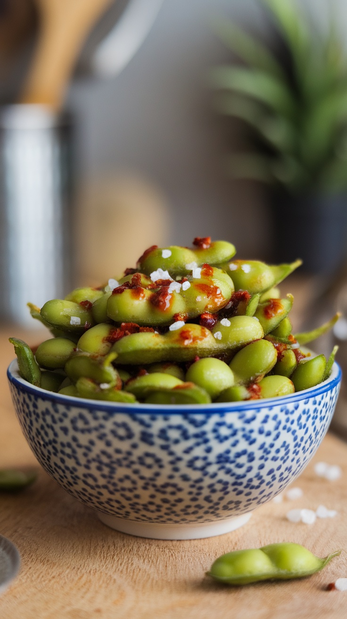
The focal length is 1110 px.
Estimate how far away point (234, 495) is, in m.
0.427
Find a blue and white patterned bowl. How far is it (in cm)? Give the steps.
Position in the image: (173, 455)
Endpoints: (35, 452), (311, 455)
Apparent span = √((311 - 35)² + (455 - 452)²) = 276 px
True span ≈ 10.5 cm
Depth = focal length · true span / apparent span = 1110 · 10.5 / 276 = 42.2 cm
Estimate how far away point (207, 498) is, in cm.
42.3
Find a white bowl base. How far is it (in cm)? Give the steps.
Position in the image: (174, 528)
Endpoints: (101, 521), (247, 522)
Apparent span = √((247 - 101)² + (522 - 521)²) = 146 px
True span ≈ 6.0 cm
Depth = focal length · true span / apparent span = 1110 · 6.0 / 146 = 45.6 cm
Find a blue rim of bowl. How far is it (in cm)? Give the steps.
Position in the image: (173, 408)
Endpoints: (10, 381), (331, 388)
Apparent span = √((331 - 10)² + (388 - 381)²) = 321 px
True span ≈ 12.0 cm
Depth = focal length · true span / apparent span = 1110 · 12.0 / 321 = 41.5 cm
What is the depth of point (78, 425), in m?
0.414
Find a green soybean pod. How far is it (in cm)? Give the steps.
Position in the image: (267, 564)
Endpoints: (208, 572), (339, 554)
Apparent span = √((339 - 208)² + (572 - 554)²) = 132 px
True span ≈ 5.0 cm
Depth = focal length · true span / apparent span = 1110 · 5.0 / 132 = 42.0 cm
